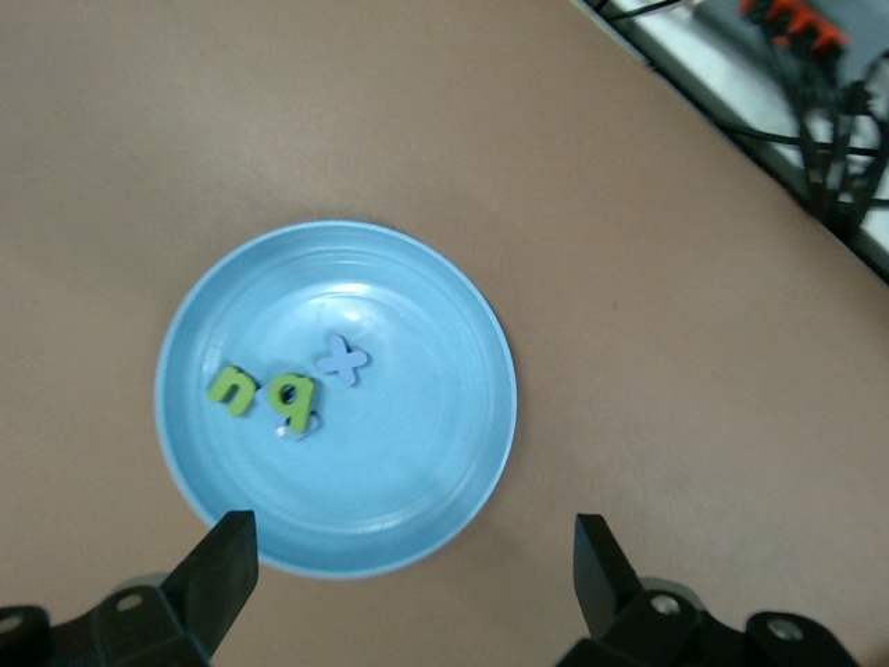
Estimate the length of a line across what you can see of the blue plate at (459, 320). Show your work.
True span ≈ 20.0 cm
Opposite edges: (187, 295), (486, 500)
Apparent span = √((486 - 187)² + (500 - 295)²) = 363 px
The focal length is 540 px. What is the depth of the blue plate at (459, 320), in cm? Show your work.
Distance = focal length × true span / apparent span = 540 × 20.0 / 363 = 29.8 cm
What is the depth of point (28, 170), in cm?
30.9
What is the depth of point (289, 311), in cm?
31.3
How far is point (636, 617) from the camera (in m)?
0.100
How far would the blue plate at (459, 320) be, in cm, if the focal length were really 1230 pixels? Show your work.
Distance = focal length × true span / apparent span = 1230 × 20.0 / 363 = 67.8 cm
